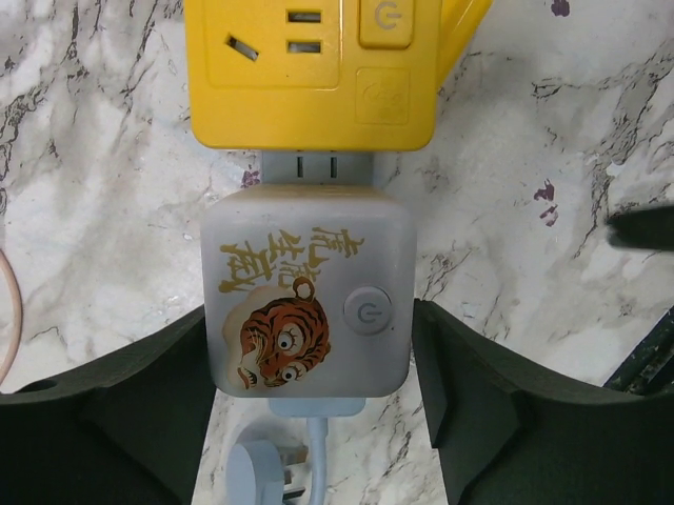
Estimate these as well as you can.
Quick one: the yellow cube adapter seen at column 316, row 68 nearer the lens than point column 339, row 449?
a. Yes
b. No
a. Yes
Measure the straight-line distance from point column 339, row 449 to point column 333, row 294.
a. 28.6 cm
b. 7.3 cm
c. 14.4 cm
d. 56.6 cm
c. 14.4 cm
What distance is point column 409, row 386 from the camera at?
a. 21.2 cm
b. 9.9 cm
a. 21.2 cm
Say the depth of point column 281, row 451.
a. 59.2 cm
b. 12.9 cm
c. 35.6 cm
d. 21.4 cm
d. 21.4 cm
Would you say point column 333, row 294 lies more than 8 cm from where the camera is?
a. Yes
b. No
a. Yes
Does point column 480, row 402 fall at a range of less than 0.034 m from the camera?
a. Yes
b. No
b. No
